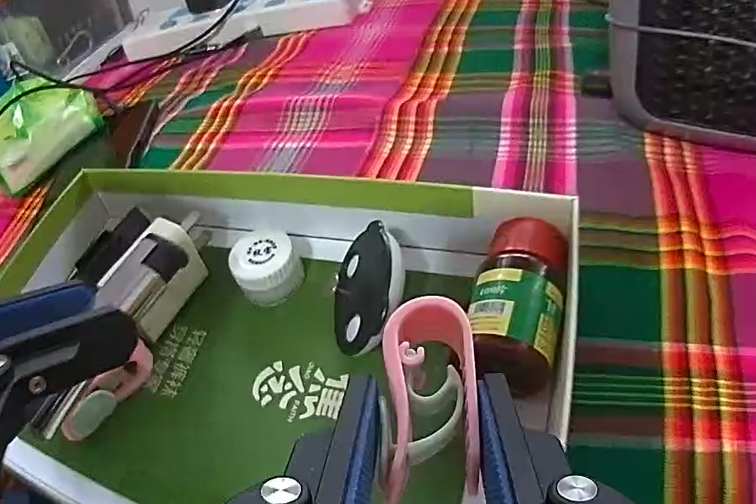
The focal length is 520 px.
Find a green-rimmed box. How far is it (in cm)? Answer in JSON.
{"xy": [272, 185], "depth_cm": 20.6}
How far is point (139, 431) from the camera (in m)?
0.17
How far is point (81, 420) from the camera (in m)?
0.16
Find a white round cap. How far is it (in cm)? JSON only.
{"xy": [264, 267], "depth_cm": 19.1}
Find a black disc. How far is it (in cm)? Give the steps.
Location: (369, 295)
Edges: (361, 355), (375, 220)
Size in the image = sqrt((375 - 361)^2 + (355 - 220)^2) = 136 px
Real size: about 4.7 cm
Depth = focal length * real size / size in the image = 520 * 4.7 / 136 = 18.0 cm
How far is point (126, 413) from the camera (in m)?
0.17
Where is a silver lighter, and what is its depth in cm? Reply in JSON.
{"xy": [153, 274], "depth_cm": 15.0}
